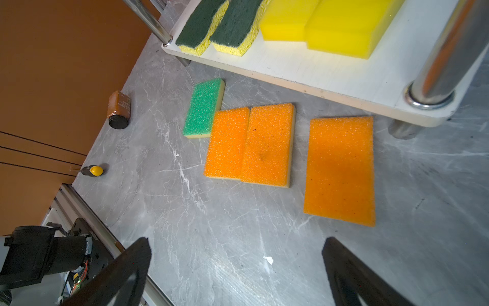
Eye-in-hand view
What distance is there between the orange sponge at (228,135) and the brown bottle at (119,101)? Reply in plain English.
It comes to 15.9 inches.

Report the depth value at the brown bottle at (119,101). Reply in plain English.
The camera is 19.6 inches from the brown bottle at (119,101).

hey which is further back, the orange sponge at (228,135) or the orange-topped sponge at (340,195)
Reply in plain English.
The orange sponge is the more distant one.

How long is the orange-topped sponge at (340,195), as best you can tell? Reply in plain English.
It's about 4.4 inches long.

